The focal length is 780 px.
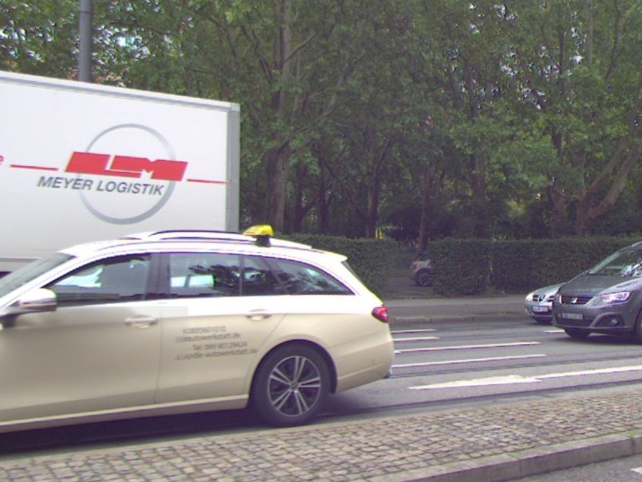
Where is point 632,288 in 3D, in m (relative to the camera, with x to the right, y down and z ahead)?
(5.00, 0.74, 12.13)

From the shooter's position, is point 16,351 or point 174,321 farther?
point 174,321

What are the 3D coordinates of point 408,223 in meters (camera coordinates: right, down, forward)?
(5.48, -1.00, 48.11)

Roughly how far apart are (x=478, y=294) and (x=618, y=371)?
12.8m

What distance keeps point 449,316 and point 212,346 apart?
11.3m

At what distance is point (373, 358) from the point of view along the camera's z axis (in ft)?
22.6

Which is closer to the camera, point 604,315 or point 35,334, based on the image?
point 35,334

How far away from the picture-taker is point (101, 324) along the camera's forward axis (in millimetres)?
5806

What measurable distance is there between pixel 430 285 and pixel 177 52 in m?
9.50

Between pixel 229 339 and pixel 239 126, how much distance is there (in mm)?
6693

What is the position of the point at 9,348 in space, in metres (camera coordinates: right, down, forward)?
(-2.08, 0.70, 5.53)

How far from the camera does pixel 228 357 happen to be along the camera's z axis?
621cm

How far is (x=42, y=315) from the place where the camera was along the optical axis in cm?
565

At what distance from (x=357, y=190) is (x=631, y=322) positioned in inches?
1934

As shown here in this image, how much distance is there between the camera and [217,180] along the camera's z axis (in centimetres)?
1222

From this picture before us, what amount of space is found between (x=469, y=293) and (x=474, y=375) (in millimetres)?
13389

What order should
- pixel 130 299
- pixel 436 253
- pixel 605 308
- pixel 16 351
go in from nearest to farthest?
1. pixel 16 351
2. pixel 130 299
3. pixel 605 308
4. pixel 436 253

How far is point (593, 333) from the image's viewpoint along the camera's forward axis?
12.8 m

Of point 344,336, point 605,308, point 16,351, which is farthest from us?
point 605,308

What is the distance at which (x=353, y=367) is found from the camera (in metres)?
6.75

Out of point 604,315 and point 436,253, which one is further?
point 436,253

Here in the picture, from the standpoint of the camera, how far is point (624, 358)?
9.73 metres

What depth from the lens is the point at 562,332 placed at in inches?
517
